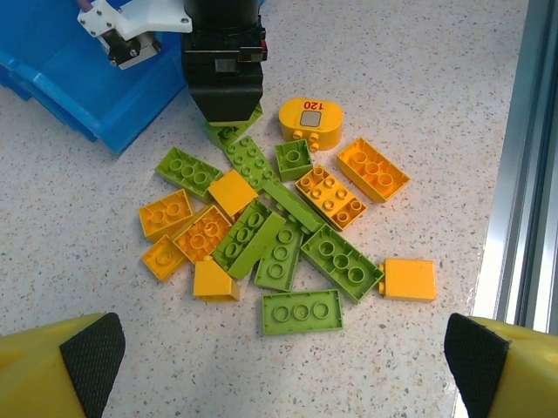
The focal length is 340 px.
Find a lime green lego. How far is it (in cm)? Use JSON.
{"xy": [301, 311], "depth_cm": 27.7}
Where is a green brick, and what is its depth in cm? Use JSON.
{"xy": [180, 169], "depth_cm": 33.7}
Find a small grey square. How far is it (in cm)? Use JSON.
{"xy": [310, 117], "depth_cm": 32.9}
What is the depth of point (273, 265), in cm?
29.2
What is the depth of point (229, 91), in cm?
27.3
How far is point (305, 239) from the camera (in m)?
0.306
